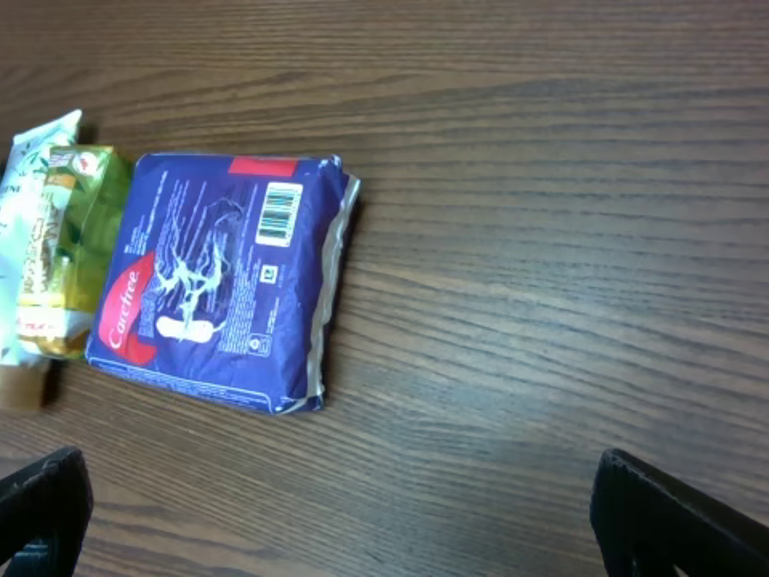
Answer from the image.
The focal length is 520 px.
- If this photo were mirrored by mistake, on which side of the cream Pantene tube would the packet seen at (223, 271) appear, left or right?
= left
- Would tapping the cream Pantene tube from the left move it closer to the middle of the image?
= yes
